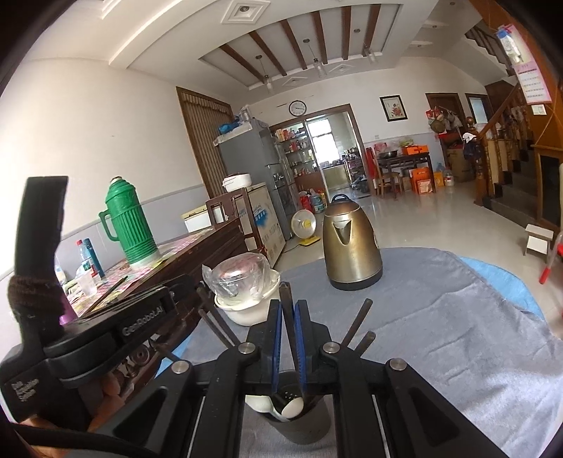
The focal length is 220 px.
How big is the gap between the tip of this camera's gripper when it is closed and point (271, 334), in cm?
3.9

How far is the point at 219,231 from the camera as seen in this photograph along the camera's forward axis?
83.5cm

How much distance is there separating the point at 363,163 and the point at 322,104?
4.994 ft

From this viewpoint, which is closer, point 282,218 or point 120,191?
point 120,191

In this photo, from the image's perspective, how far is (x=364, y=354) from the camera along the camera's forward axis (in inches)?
13.29

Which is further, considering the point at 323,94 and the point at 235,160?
the point at 323,94

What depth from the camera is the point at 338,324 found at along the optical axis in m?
0.440

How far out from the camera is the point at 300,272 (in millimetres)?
738

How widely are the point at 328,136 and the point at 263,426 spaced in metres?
4.873

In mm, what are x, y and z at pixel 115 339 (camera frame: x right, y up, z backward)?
(-71, -38, -64)

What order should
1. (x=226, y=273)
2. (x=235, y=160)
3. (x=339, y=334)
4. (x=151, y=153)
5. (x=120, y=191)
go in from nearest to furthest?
(x=339, y=334) < (x=226, y=273) < (x=120, y=191) < (x=151, y=153) < (x=235, y=160)

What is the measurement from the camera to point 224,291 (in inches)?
19.07

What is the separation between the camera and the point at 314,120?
4.049 metres

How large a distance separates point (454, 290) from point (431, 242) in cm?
173.6

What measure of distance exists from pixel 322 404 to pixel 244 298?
1.041ft

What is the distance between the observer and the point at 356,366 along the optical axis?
0.216 ft

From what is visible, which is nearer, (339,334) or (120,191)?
(339,334)

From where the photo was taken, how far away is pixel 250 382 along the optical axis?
2.59 inches

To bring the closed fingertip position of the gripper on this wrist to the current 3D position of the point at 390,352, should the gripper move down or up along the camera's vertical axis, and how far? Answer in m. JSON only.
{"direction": "down", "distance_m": 0.147}

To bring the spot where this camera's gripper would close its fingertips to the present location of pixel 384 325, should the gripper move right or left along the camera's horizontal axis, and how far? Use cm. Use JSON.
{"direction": "right", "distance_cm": 20.0}

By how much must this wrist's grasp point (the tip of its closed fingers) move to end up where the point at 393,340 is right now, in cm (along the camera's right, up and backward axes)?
(20.1, -13.4, -21.1)

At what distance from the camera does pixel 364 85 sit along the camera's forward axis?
333.3 cm

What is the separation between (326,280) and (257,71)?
11.998ft

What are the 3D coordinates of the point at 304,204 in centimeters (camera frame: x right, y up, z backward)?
(37.6, 85.1, -417.1)

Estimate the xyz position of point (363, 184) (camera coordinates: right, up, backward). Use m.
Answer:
(1.728, 1.412, -4.392)

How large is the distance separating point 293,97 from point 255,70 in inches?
55.73

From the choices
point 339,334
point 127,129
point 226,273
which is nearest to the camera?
point 339,334
